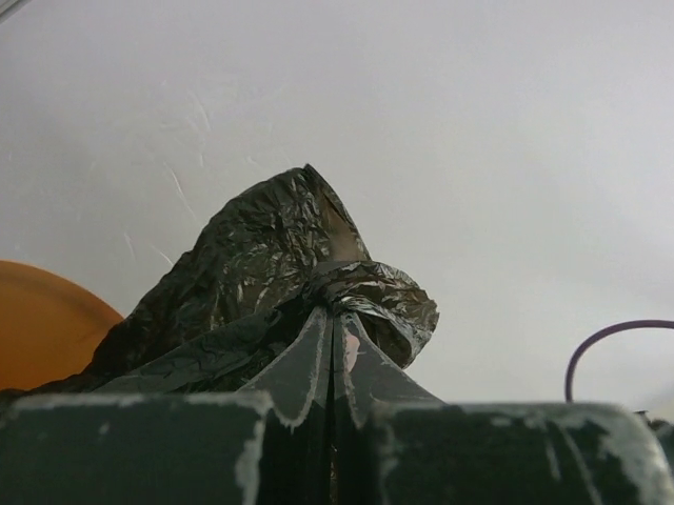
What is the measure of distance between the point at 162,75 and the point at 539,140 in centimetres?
49.1

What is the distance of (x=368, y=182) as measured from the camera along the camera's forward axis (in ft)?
2.012

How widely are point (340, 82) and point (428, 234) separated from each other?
0.772ft

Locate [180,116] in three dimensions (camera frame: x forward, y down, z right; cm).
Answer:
(57.5, -17.3, -19.8)

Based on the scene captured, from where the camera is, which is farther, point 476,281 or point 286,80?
point 476,281

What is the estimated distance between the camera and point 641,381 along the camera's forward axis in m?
0.745

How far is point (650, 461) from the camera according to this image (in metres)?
0.030

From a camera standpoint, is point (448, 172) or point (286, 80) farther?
point (448, 172)

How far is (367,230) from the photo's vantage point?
25.05 inches

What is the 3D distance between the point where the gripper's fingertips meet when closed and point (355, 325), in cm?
3.2

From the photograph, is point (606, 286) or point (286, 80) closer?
point (286, 80)

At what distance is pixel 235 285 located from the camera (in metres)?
0.199

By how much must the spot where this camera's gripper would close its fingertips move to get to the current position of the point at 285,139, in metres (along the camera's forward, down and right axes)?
(0.441, -0.166, -0.065)

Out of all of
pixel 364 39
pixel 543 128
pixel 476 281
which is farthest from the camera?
pixel 476 281

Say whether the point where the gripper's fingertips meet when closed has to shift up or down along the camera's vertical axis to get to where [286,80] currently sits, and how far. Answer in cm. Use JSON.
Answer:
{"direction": "up", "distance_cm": 23.4}

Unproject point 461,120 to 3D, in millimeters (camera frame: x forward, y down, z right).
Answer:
(590, -172, 162)

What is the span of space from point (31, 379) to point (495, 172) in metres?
0.562

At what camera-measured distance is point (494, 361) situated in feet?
2.356

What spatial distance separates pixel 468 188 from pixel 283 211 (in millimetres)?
464

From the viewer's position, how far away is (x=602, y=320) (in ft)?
2.305

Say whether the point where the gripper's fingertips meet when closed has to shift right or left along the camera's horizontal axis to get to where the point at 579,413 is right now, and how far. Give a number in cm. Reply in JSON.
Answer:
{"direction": "right", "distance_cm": 1.9}

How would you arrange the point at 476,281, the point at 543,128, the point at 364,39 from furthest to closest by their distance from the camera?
the point at 476,281, the point at 543,128, the point at 364,39

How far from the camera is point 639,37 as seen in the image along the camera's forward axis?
1.849 feet

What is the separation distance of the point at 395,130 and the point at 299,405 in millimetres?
560

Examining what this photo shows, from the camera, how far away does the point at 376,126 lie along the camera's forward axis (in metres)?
0.589

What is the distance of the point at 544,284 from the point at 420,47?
0.383 meters

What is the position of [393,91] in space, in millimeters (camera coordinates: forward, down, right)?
(576, -205, 71)
